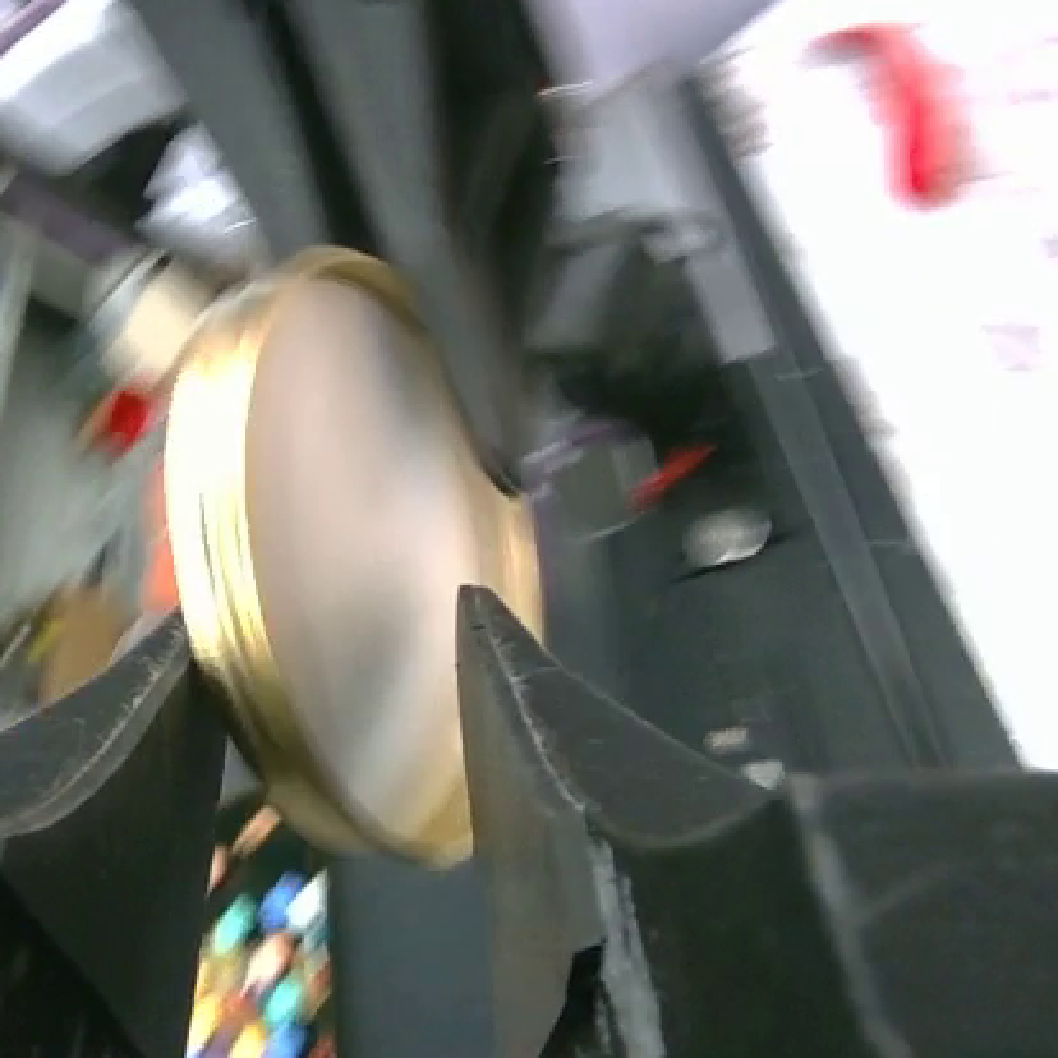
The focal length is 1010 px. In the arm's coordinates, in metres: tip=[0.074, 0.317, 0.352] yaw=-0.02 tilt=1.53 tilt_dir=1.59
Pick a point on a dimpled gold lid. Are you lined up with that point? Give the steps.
Dimpled gold lid: pixel (336, 512)
Spot straight below the gripper: (369, 622)
Offset right in the image ~ 0.010 m, after correcting for the viewing angle (in raw pixels, the point is left of the landing spot)
Offset up in the image ~ 0.008 m
Image right, in the arm's axes = (cos(yaw), sin(yaw)) = (cos(-0.02), sin(-0.02)) = (1.000, -0.020)
Image up, in the arm's axes = (-sin(yaw), cos(yaw)) = (0.020, 1.000)
Move = offset right * image right + offset up * image up = 0.010 * (1.000, -0.020) + 0.008 * (0.020, 1.000) = (0.010, 0.008) m
New position = tip + move = (0.074, 0.317) + (0.010, 0.008) = (0.084, 0.325) m
Distance to move = sqrt(0.010**2 + 0.008**2) = 0.013 m
Lined up (within 0.02 m)? 0.013 < 0.02, so yes
